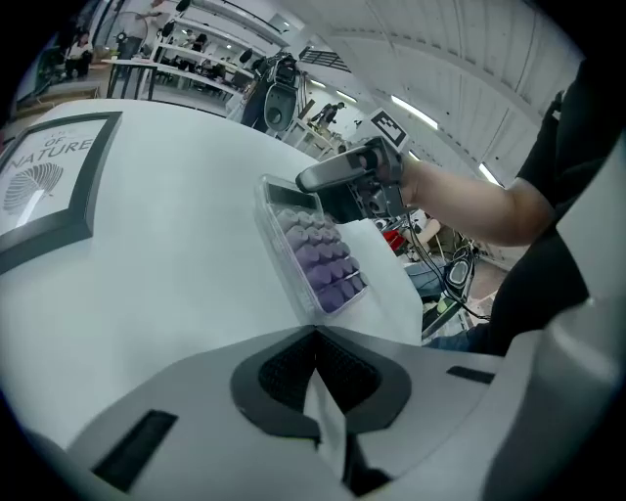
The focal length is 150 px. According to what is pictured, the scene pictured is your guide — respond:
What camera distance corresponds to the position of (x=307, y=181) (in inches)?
5.90

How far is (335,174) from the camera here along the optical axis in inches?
6.04

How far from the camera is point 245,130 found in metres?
0.266

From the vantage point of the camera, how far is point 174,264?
8.8cm
